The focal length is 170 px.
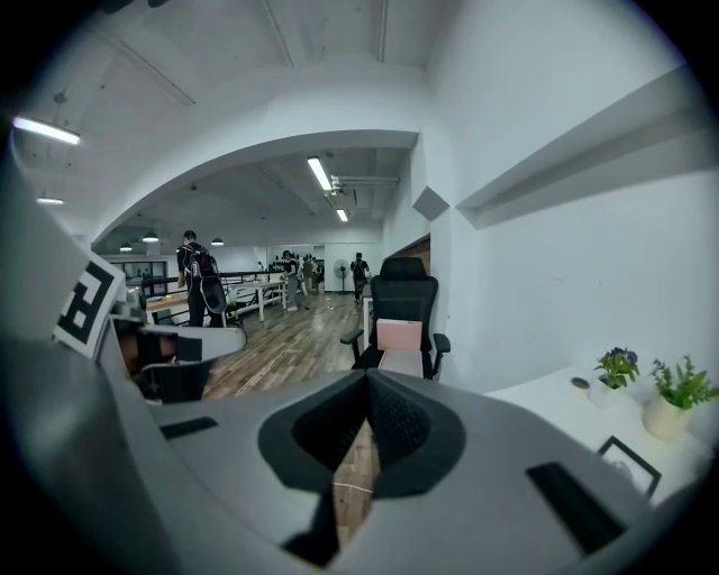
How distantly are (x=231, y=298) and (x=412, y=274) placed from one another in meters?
3.379

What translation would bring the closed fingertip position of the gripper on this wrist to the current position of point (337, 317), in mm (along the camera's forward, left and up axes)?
(3512, 590, -662)

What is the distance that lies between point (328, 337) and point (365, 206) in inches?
151.46

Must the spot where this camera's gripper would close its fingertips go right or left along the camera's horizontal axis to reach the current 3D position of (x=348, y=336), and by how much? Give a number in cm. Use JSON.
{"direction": "left", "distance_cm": 9.5}

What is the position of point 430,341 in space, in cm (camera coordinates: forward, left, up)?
(115.3, -48.1, -42.0)

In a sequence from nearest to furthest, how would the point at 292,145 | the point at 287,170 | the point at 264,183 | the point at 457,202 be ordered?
the point at 457,202
the point at 292,145
the point at 287,170
the point at 264,183

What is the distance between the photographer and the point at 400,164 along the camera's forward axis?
284.1cm

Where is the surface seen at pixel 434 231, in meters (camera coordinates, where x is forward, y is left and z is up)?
(1.310, -0.574, 0.437)

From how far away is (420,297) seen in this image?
119.4 cm

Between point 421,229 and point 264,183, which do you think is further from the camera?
point 264,183

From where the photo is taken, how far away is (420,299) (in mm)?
1191

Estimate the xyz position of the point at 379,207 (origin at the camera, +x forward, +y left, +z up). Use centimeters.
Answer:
(477.3, -42.4, 231.4)

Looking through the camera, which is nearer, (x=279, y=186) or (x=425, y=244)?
(x=425, y=244)

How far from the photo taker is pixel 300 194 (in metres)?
4.251

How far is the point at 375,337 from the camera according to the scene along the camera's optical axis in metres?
1.239

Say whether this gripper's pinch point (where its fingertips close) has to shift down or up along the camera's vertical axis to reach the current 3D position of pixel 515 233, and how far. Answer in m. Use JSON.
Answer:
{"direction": "up", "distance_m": 0.309}

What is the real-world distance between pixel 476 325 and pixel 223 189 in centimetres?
570.1

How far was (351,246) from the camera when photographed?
487.8cm

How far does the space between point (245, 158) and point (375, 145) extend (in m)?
1.236

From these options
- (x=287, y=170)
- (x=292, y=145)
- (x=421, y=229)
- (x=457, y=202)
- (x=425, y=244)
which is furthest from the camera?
(x=287, y=170)

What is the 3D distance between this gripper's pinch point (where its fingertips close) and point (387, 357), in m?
1.078

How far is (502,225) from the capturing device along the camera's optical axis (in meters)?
0.738

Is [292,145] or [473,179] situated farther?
[292,145]

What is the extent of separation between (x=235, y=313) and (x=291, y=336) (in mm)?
1673

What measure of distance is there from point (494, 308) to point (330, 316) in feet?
10.854

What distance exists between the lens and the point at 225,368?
150.4 centimetres

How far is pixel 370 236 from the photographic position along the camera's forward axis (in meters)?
4.867
